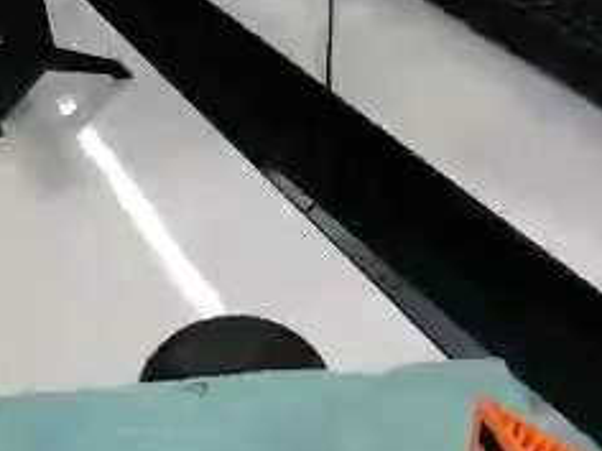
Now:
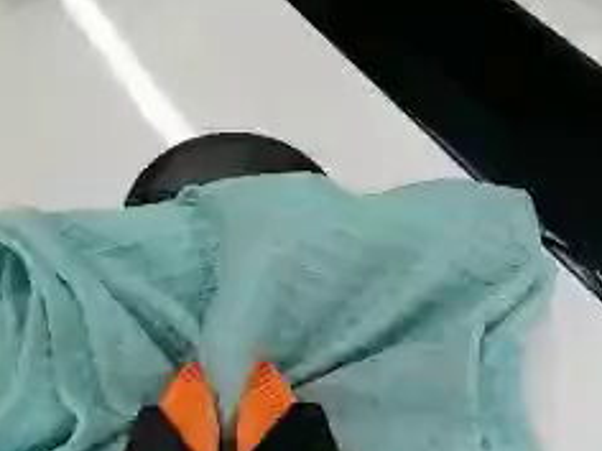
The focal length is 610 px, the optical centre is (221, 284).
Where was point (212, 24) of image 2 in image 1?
[221, 216]
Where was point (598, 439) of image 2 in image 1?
out of view
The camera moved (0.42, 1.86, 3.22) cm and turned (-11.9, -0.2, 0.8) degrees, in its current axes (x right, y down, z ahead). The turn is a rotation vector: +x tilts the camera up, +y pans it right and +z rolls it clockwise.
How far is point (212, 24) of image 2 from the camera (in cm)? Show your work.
Match in image 1: (221, 216)
Lens distortion: small
Without the rotation = (221, 216) rotated by (11.9, 0.2, -0.8) degrees = (221, 83)
Disparity in y = 83 - 24 = 59 px
Pixels from centre = 83 - 284 = -201 px
Depth = (focal length * move down - pixels from centre * move ahead) / disparity = (610 * 1.86 - (-201) * 3.22) / 59 = (1134.6 - (-647.22)) / 59 = 1781.82 / 59 = 30.2 cm
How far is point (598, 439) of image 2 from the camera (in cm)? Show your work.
Match in image 1: out of view, so can't triangulate
Depth by eye ≈ 20.5 cm
